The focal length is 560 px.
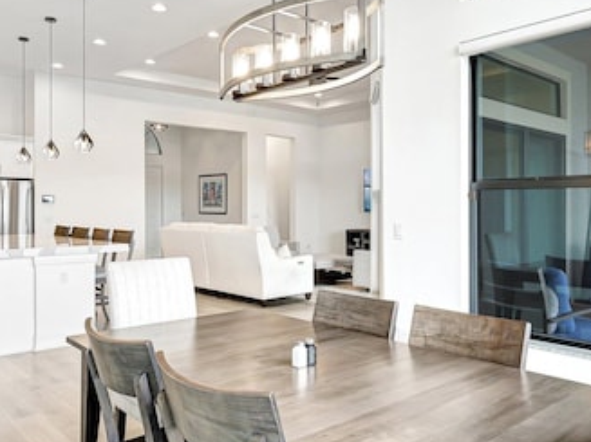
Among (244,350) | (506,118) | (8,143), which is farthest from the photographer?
(8,143)

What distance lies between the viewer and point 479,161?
3.34 metres

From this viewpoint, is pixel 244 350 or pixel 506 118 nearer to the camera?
pixel 244 350

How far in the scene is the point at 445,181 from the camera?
3.37 metres

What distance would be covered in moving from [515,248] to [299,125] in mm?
8044

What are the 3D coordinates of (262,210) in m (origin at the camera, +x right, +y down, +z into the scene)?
(-0.59, -0.20, 10.38)

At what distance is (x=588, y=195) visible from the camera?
293 cm

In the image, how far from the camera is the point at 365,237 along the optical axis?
10.2m

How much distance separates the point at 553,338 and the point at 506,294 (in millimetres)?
346

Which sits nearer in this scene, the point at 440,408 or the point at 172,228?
the point at 440,408

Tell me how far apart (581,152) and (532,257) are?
2.14 ft

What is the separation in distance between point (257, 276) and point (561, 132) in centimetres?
428

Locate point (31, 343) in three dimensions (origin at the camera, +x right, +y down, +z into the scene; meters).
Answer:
(-2.26, 1.05, 4.91)

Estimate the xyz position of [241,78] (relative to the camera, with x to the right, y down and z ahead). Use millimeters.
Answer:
(-240, -641, 2513)

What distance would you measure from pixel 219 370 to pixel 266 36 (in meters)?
5.83

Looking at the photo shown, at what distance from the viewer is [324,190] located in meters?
11.3

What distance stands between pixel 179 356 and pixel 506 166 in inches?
86.9

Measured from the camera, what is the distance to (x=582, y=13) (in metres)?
2.74

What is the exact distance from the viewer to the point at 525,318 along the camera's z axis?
323cm

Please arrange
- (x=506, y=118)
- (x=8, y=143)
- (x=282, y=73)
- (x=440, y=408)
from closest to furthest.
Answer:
(x=440, y=408) → (x=282, y=73) → (x=506, y=118) → (x=8, y=143)

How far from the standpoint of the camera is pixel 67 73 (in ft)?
26.5

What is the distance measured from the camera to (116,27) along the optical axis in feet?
20.3
